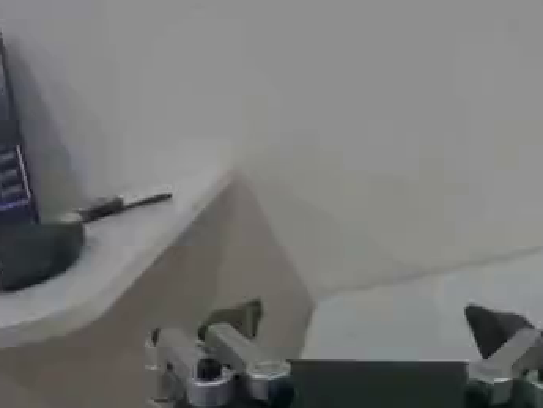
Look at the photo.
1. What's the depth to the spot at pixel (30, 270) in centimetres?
Estimated at 43.6 cm.
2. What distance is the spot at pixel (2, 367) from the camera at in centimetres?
That's 88.1 cm.
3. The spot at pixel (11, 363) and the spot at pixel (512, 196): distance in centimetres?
They're about 78.6 cm apart.
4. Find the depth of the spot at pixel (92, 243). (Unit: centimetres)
The camera is 51.3 cm from the spot at pixel (92, 243).
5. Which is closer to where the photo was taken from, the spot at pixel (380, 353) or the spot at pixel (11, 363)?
I'd say the spot at pixel (380, 353).
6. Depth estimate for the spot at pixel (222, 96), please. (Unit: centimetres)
The spot at pixel (222, 96) sits about 64.8 cm away.
